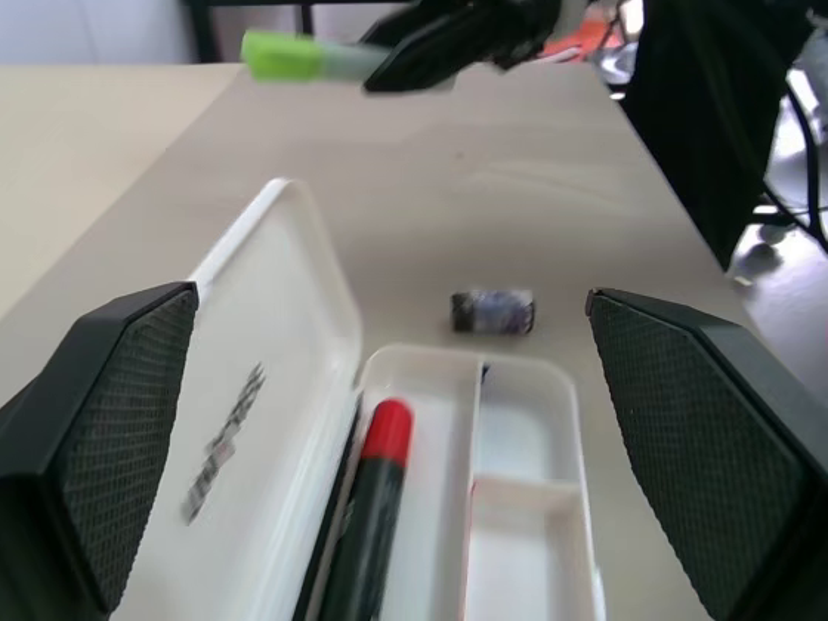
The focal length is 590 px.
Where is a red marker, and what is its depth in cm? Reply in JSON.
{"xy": [352, 598], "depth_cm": 17.8}
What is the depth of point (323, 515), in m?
0.205
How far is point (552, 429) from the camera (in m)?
0.235
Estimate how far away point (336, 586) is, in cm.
18.0
